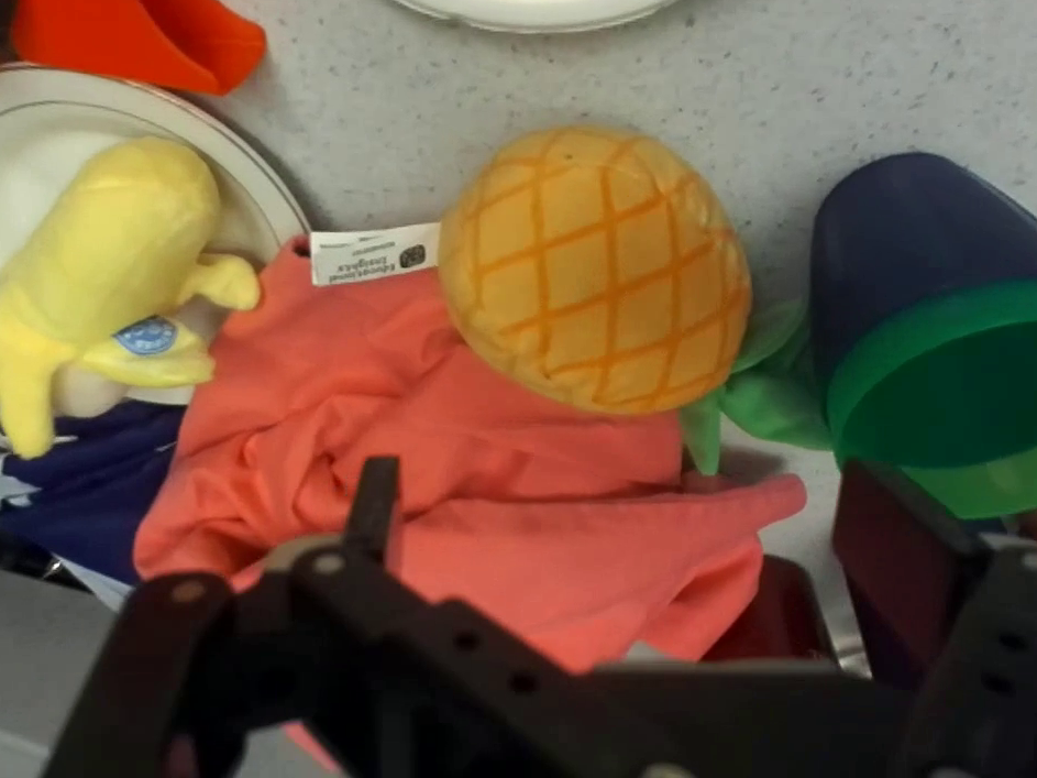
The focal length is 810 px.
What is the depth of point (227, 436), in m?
0.347
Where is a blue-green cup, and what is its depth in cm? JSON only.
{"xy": [944, 240], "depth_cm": 21.7}
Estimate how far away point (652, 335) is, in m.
0.232
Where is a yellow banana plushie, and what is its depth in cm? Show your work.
Location: (112, 249)
Opposite edges: (62, 194), (146, 388)
Apparent size = √((146 − 62)² + (388 − 194)²) = 211 px
Physical size ≈ 6.6 cm
Distance = focal length × physical size / apparent size = 810 × 6.6 / 211 = 25.3 cm
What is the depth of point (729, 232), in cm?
23.7
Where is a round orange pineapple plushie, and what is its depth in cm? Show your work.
Location: (595, 272)
Opposite edges: (453, 206), (744, 329)
Apparent size = √((744 − 453)² + (329 − 206)²) = 316 px
Physical size ≈ 9.4 cm
Distance = focal length × physical size / apparent size = 810 × 9.4 / 316 = 24.1 cm
